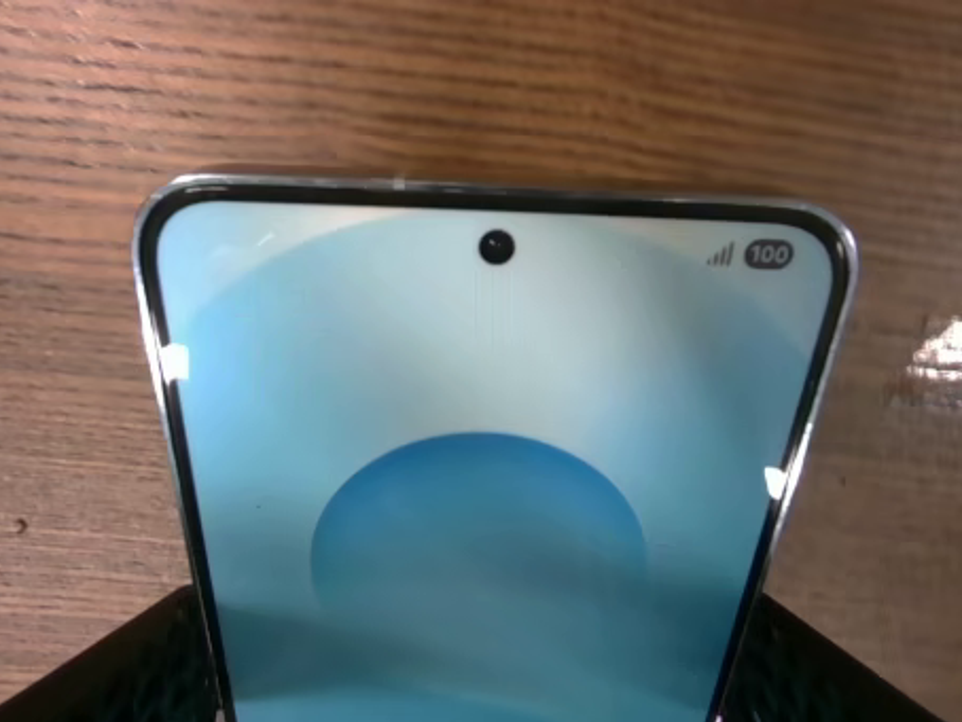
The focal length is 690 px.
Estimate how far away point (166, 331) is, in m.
0.071
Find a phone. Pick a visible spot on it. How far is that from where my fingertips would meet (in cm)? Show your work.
Where the fingertips would meet: pixel (466, 625), depth ≈ 9.5 cm
Phone: pixel (488, 377), depth ≈ 7.3 cm
Ahead = object depth - fingertip depth = 7.3 - 9.5 = -2.2 cm
Right of the fingertips ≈ 0.3 cm
Down from the fingertips ≈ -3.4 cm
Straight-line distance = √(ahead² + right² + down²) = √((-2.2)² + 0.3² + (-3.4)²) = 4.1 cm
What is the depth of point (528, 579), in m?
0.083
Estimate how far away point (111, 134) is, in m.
0.104
